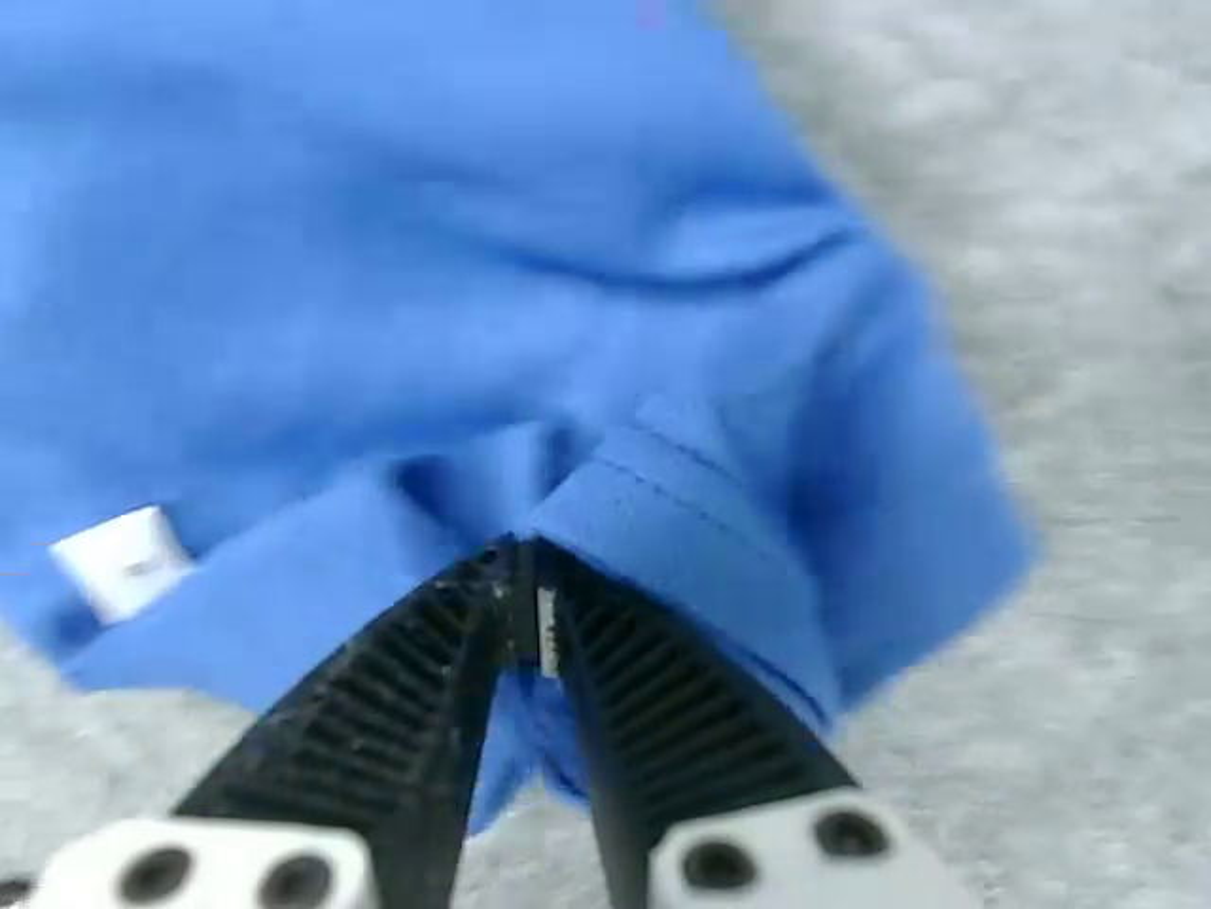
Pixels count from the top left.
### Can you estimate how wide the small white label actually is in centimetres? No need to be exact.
2

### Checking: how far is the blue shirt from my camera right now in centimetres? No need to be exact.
14

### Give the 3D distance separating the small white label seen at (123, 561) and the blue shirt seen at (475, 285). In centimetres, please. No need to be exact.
8

